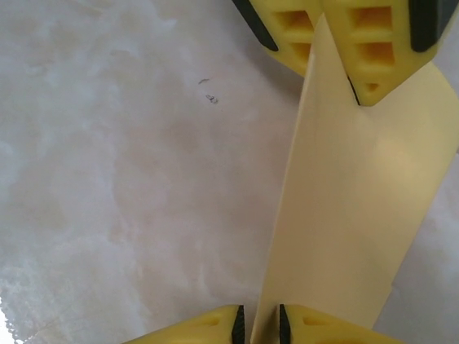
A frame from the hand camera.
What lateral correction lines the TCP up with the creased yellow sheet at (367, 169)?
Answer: 39 millimeters right.
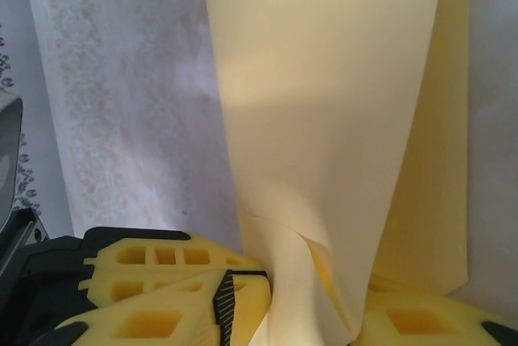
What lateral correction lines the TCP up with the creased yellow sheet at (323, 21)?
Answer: 11 millimeters right.
